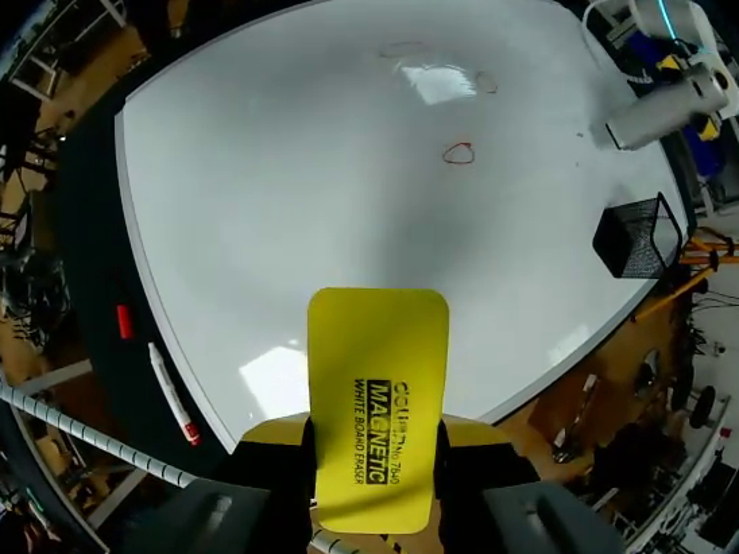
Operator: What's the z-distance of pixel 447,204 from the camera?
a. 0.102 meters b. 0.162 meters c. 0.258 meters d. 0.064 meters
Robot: c
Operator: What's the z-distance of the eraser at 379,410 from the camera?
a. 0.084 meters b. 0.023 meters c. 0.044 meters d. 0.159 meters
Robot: a
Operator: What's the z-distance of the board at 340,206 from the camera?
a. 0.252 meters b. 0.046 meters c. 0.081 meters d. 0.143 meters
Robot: a
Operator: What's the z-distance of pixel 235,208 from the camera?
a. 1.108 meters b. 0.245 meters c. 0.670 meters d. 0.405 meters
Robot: b
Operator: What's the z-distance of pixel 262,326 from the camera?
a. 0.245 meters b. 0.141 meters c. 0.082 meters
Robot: a
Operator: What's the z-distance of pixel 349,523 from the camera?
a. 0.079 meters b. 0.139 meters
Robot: a
